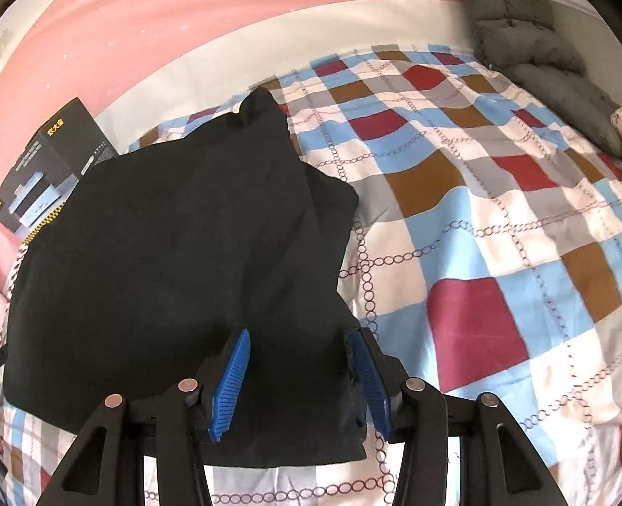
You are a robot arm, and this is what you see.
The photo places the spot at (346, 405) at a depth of 112mm.
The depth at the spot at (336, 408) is 111mm.
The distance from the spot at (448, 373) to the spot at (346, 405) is 65mm.
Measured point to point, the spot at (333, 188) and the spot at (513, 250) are 162mm apart.
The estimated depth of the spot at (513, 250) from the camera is 165mm.
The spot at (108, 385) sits 102mm from the camera.
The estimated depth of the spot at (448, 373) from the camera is 126mm.
